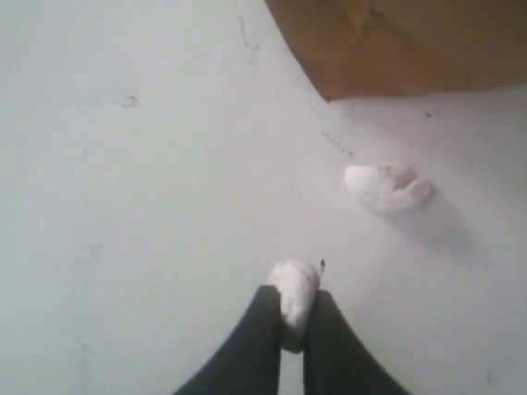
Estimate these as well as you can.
### Width of the small white crumb at pixel [389, 189] please.
About 0.7 inches.

### I'd like the real length of the small white crumb at pixel [389, 189], please.
That's around 1.2 inches.

### Camera-to-small white crumb at pixel [389, 189] range?
Somewhere near 6.4 inches.

